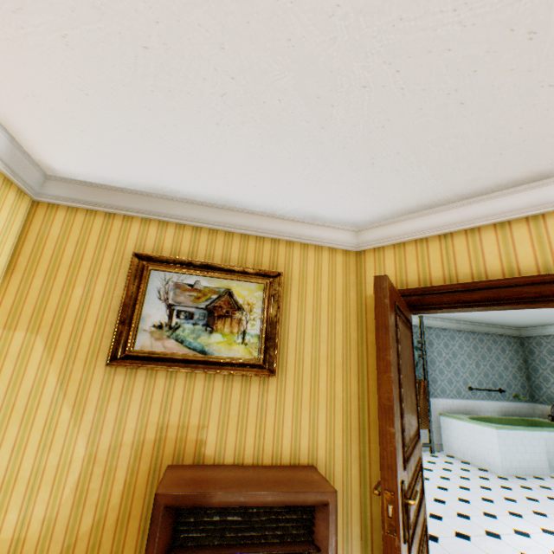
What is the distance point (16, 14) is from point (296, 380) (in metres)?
2.91

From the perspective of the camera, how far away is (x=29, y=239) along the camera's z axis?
2424 mm

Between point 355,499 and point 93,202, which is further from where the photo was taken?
point 93,202

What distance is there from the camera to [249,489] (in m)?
1.84

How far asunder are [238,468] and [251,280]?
5.12ft

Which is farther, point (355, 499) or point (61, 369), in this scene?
point (355, 499)

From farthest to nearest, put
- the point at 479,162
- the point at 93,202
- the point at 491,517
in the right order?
the point at 491,517, the point at 93,202, the point at 479,162

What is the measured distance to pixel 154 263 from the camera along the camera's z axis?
2.56 metres

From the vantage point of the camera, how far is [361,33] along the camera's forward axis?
1.29 m

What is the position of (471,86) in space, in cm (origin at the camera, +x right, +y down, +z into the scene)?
(105, -103, 149)

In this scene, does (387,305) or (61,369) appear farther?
(61,369)

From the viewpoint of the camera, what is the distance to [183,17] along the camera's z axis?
128 cm

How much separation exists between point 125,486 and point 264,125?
9.18 ft

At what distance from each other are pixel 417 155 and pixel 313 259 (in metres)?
1.34

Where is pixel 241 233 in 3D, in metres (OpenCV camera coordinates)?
(-0.36, -0.45, 2.87)

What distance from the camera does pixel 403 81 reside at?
1.49 m

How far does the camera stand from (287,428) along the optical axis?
244cm

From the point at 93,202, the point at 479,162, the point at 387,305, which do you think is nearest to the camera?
the point at 387,305

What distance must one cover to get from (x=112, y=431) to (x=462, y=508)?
182 inches

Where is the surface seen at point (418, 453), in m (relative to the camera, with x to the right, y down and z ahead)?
(1.07, 1.33, 2.10)

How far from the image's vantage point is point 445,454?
6.35m

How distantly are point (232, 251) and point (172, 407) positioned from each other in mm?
1484

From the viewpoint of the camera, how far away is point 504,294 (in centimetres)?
208
